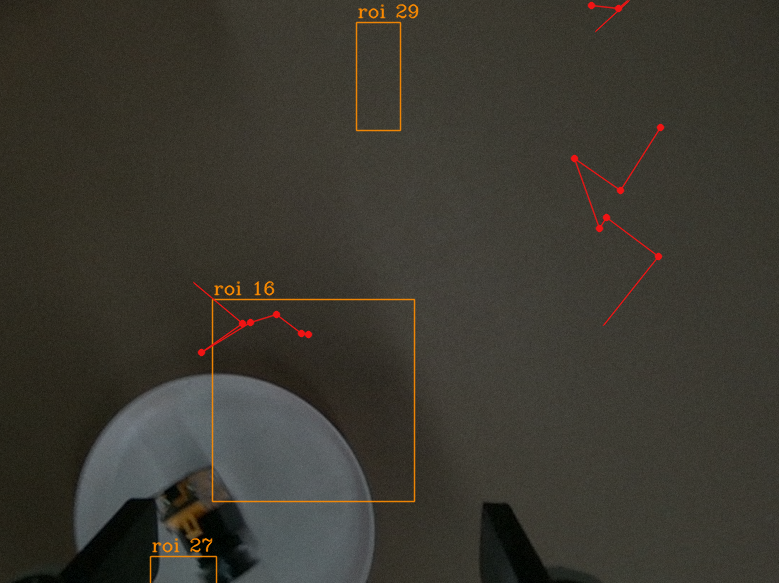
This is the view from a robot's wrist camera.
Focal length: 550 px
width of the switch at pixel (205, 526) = 4 cm.
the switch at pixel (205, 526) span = 6 cm.
